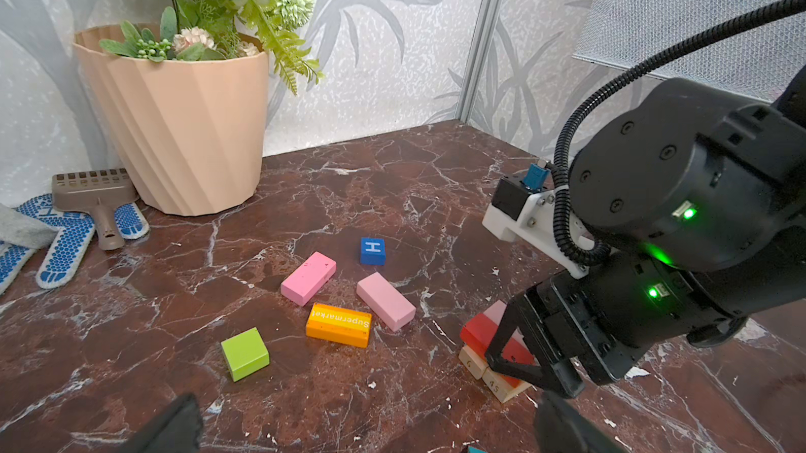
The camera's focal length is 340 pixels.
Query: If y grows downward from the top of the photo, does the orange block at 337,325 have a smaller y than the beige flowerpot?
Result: no
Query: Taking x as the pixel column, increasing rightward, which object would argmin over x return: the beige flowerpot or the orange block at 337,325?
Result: the beige flowerpot
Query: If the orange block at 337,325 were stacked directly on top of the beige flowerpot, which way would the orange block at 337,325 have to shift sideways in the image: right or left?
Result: left
